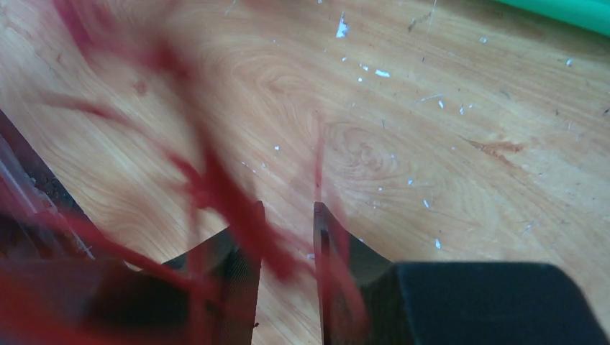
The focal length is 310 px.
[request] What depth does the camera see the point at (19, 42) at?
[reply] It's roughly 34.5 cm from the lens.
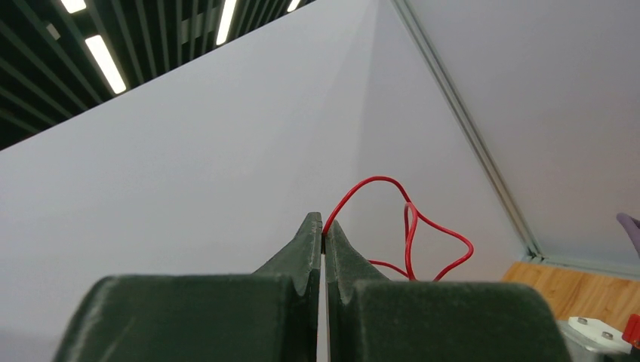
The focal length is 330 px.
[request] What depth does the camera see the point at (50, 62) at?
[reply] It's roughly 233.5 cm from the lens.
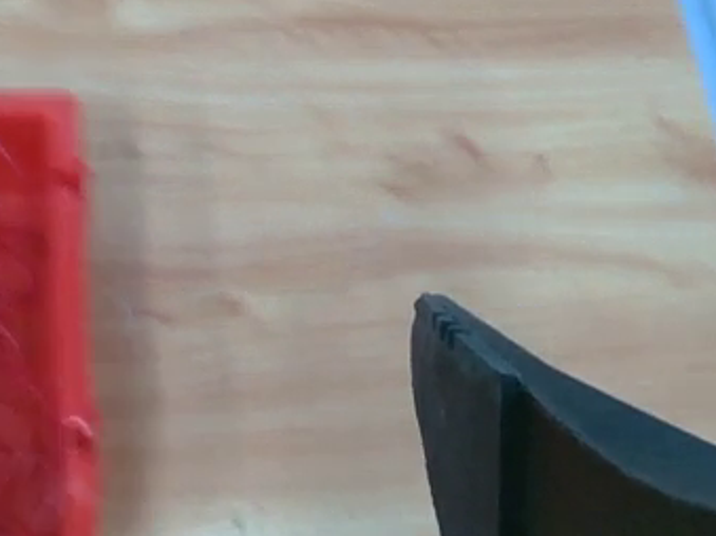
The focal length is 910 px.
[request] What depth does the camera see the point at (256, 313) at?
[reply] It's roughly 39.1 cm from the lens.
